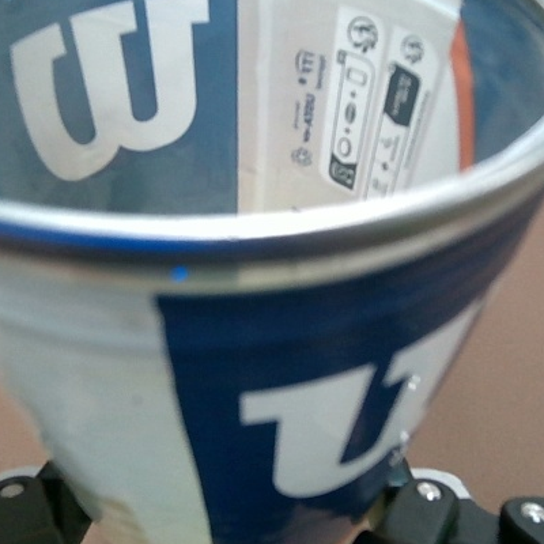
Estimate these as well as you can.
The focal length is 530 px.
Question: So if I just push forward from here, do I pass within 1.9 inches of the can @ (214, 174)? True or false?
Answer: false

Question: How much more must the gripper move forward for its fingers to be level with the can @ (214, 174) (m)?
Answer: 0.011

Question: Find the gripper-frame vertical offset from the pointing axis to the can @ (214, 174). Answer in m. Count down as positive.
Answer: -0.086

